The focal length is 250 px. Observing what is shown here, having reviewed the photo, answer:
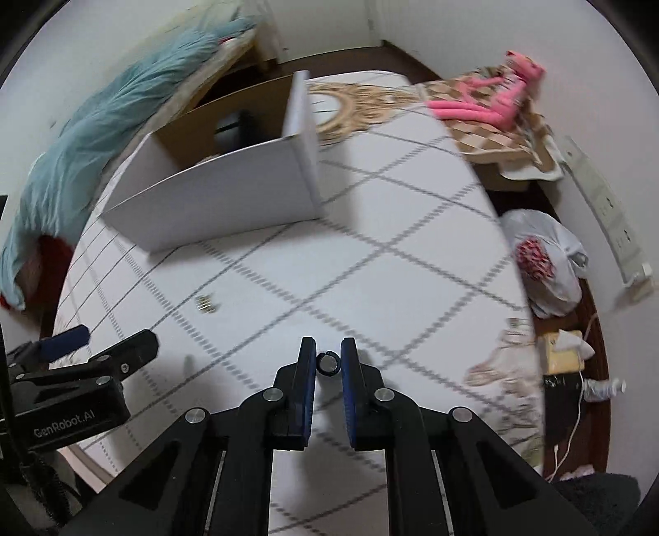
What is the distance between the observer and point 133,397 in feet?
0.48

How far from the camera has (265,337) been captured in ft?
0.48

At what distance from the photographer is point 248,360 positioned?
5.63 inches

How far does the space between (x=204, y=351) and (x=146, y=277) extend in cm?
10.8

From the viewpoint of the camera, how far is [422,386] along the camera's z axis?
0.388 feet

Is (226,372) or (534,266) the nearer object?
(226,372)

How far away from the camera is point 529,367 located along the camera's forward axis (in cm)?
10.6

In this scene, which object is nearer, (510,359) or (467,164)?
(510,359)

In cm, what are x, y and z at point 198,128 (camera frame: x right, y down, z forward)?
(-13.2, -15.5, 20.1)

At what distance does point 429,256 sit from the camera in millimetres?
148

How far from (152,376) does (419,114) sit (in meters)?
0.34

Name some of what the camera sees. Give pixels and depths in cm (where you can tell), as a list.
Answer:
- small dark ring (328, 364)
- pink plush toy (507, 95)
- wall power strip (606, 215)
- white checked tablecloth (391, 297): 14.2 cm
- white plastic bag (544, 264): 37.5 cm

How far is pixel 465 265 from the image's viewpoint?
14.1cm

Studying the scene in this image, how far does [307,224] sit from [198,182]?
3.19 inches

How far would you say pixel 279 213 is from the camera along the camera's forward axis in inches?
6.61

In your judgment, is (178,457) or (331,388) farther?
(331,388)

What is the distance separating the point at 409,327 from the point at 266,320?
8.4 cm

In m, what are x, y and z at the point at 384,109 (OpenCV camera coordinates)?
(0.062, -0.188, 0.228)
